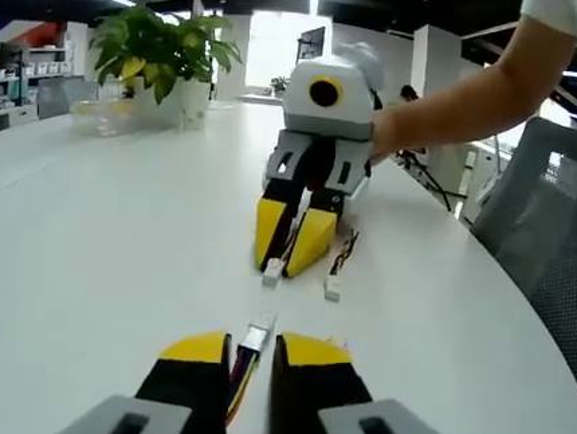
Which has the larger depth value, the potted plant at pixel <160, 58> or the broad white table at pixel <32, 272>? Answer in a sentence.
The potted plant, it's more distant.

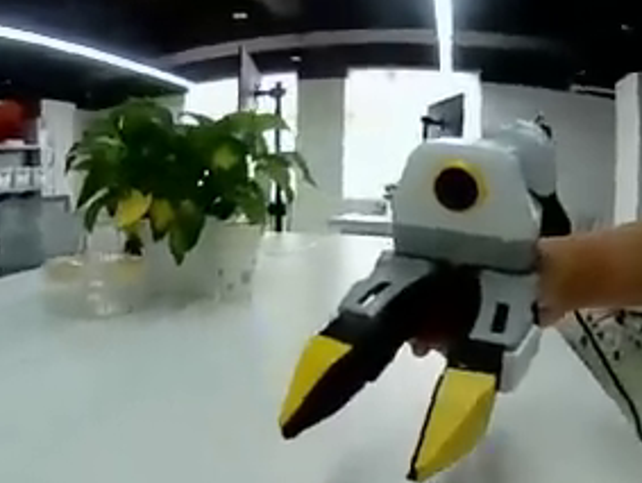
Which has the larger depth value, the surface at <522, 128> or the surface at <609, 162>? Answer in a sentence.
The surface at <609, 162>, it's more distant.

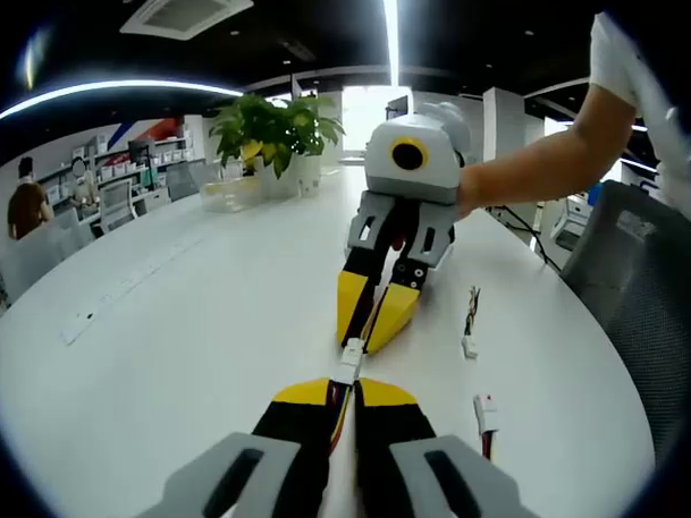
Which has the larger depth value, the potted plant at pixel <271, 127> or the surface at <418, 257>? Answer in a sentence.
The potted plant at pixel <271, 127>, it's more distant.

